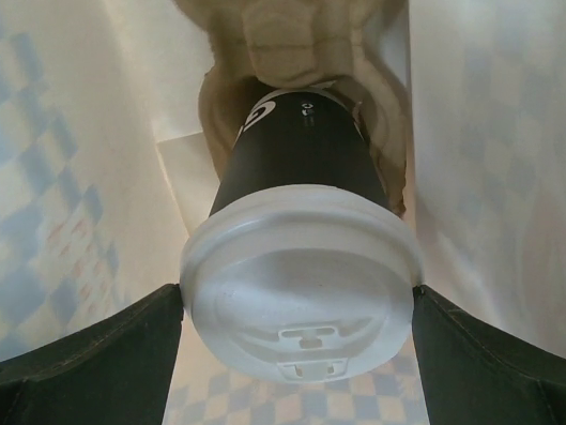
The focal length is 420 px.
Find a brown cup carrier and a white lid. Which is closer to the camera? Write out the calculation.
Brown cup carrier: pixel (293, 33), depth ≈ 20.3 cm
White lid: pixel (300, 275), depth ≈ 12.9 cm
Comparison: 12.9 < 20.3
Closer: white lid
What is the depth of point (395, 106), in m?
0.224
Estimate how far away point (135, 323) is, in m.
0.106
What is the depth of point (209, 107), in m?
0.236
